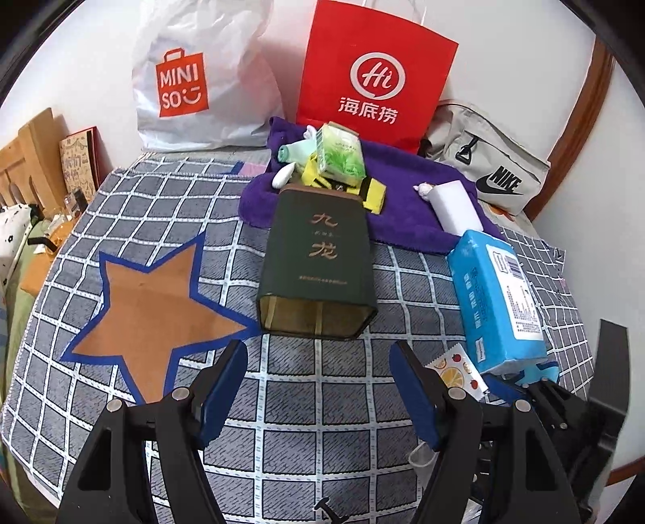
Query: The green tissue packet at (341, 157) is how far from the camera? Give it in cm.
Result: 26.3 centimetres
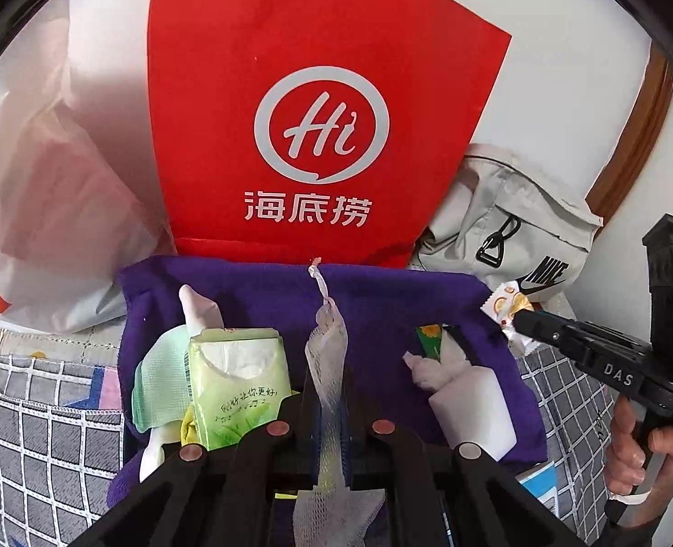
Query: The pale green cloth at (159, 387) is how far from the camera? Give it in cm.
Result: 13.5 centimetres
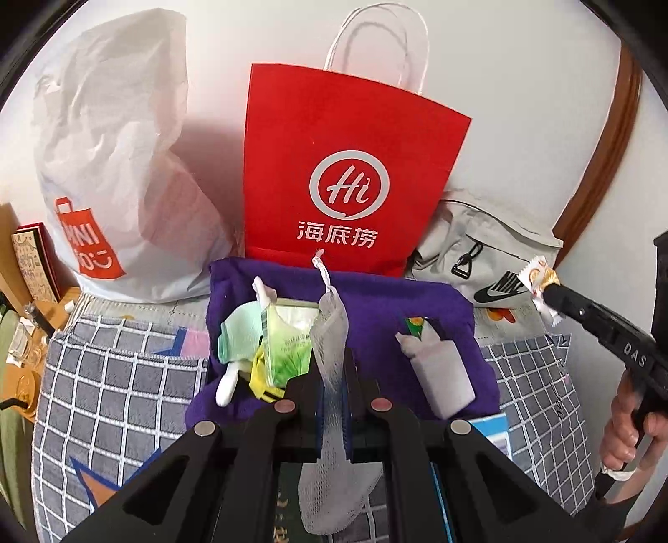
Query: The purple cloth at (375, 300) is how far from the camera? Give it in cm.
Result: 36.1 centimetres
